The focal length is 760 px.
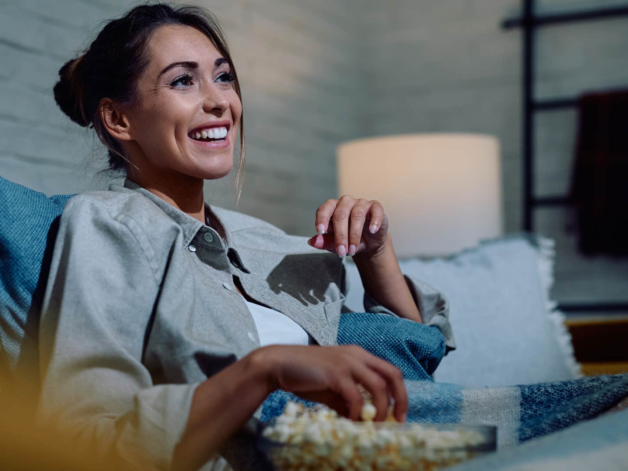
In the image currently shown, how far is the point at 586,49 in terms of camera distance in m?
3.12

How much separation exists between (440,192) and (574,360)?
2.30ft

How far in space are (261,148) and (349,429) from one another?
216 centimetres

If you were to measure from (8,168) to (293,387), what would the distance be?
1176 mm

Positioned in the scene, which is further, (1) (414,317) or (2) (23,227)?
(1) (414,317)

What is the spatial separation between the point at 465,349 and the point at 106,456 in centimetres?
99

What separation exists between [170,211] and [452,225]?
1370mm

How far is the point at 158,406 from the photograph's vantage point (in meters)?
0.71

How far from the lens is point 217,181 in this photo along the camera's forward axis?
231cm

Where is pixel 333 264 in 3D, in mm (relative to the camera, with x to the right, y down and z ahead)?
(33, 50, 1295)

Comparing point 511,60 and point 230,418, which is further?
point 511,60

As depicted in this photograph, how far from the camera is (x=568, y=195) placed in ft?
9.95

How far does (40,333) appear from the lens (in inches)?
32.6

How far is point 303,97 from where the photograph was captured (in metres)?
2.97

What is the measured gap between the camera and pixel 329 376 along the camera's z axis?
68 centimetres

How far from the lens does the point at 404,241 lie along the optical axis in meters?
2.28

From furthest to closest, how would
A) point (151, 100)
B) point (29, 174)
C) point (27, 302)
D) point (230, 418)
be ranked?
point (29, 174), point (151, 100), point (27, 302), point (230, 418)

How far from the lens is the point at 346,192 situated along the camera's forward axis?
2.46m

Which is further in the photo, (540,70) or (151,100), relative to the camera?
(540,70)

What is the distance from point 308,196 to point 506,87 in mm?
987

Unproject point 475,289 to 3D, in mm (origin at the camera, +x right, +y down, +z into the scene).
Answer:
(349, 116, 1656)

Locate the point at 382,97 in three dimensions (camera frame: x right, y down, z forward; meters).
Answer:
(0.31, -0.63, 3.47)

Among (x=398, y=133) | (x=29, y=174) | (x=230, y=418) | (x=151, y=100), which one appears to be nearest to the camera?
(x=230, y=418)
